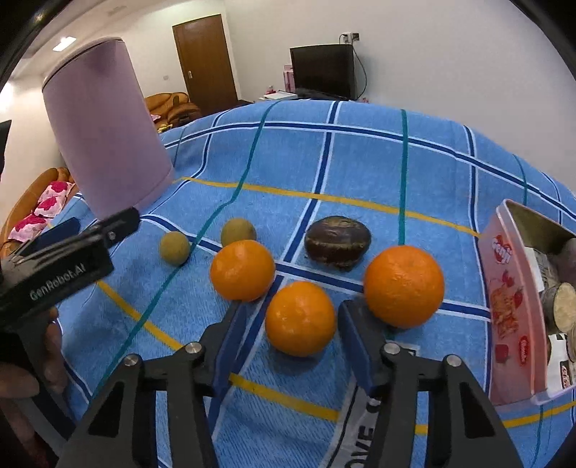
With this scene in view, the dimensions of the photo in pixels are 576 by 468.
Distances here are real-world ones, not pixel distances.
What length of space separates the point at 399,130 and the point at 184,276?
23.4cm

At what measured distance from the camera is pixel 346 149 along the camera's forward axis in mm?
194

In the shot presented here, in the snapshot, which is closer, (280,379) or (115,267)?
(280,379)

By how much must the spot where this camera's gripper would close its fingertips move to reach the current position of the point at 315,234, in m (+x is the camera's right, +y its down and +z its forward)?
(0.014, -0.045, 0.005)

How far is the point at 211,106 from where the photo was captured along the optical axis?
131.13 inches

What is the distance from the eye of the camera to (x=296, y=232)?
0.169 metres

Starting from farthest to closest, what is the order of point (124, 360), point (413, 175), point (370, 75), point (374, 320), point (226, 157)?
point (370, 75), point (226, 157), point (413, 175), point (374, 320), point (124, 360)

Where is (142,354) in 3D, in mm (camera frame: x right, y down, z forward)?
(-97, 70, 109)

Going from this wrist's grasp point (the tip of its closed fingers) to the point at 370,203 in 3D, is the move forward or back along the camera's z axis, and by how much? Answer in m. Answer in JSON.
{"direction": "forward", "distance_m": 0.049}

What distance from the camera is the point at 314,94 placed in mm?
1532

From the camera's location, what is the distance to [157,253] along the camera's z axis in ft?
0.525

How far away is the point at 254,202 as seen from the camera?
19.8 cm

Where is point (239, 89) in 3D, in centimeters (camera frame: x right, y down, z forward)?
(-95.9, -297.9, 327.9)

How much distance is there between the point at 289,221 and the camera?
0.176 meters

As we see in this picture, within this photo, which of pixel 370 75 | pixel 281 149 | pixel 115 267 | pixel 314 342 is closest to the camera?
pixel 314 342

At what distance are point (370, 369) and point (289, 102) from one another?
273mm

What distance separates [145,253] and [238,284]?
101 millimetres

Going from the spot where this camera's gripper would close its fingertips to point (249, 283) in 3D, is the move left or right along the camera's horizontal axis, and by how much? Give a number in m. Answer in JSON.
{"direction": "left", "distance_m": 0.024}

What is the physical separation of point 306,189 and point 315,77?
1.804m

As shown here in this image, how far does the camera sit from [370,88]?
45.95 inches

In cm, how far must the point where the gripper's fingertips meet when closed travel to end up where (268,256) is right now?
3.5

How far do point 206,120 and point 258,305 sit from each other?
0.271m

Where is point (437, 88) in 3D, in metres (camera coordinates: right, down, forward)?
(0.804, -0.875, 0.761)

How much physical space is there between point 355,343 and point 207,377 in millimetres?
59

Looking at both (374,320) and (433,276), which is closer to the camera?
(433,276)

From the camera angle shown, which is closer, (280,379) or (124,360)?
(124,360)

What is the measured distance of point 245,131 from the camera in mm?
226
